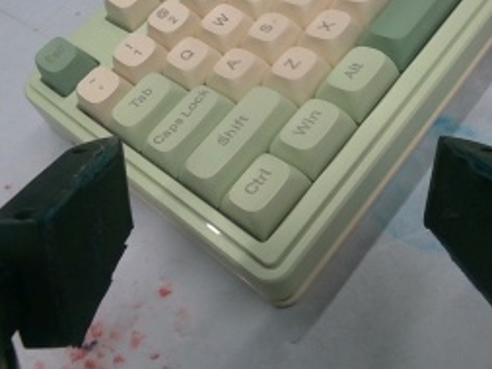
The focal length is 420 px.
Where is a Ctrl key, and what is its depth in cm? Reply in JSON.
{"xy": [263, 189], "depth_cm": 11.9}
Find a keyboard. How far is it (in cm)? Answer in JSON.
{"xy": [273, 278], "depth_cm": 11.6}
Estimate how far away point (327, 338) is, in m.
0.123
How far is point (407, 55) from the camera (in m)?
0.134
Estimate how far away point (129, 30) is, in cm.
17.2
